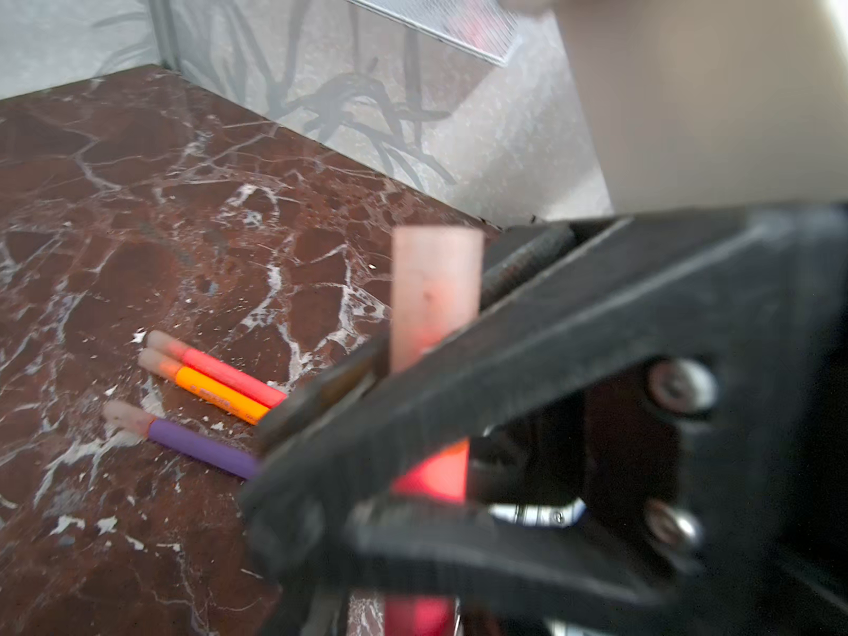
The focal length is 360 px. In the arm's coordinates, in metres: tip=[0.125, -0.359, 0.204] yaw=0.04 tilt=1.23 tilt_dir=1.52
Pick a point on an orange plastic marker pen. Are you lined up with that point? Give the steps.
Orange plastic marker pen: pixel (213, 391)
Where the gripper would land if it went straight down: (328, 615)
Offset right in the image ≈ -0.111 m
Offset up in the image ≈ 0.131 m
Image right, in the arm's axes = (cos(yaw), sin(yaw)) = (cos(0.04), sin(0.04)) = (0.999, 0.040)
Image up, in the arm's axes = (-sin(yaw), cos(yaw)) = (-0.040, 0.999)
Move = offset right * image right + offset up * image up = -0.111 * (0.999, 0.040) + 0.131 * (-0.040, 0.999) = (-0.116, 0.126) m
Target = tip + move = (0.125, -0.359) + (-0.116, 0.126) = (0.009, -0.233) m
Distance to move = sqrt((-0.116)^2 + 0.126^2) = 0.171 m
Lined up (within 0.02 m)? 0.171 >= 0.02, so no
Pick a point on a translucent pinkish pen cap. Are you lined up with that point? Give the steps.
Translucent pinkish pen cap: pixel (121, 414)
Where the gripper would land if it went straight down: (328, 615)
Offset right in the image ≈ -0.166 m
Offset up in the image ≈ 0.106 m
Image right, in the arm's axes = (cos(yaw), sin(yaw)) = (cos(0.04), sin(0.04)) = (0.999, 0.040)
Image up, in the arm's axes = (-sin(yaw), cos(yaw)) = (-0.040, 0.999)
Move = offset right * image right + offset up * image up = -0.166 * (0.999, 0.040) + 0.106 * (-0.040, 0.999) = (-0.170, 0.099) m
Target = tip + move = (0.125, -0.359) + (-0.170, 0.099) = (-0.045, -0.260) m
Distance to move = sqrt((-0.170)^2 + 0.099^2) = 0.197 m
Lined up (within 0.02 m)? 0.197 >= 0.02, so no
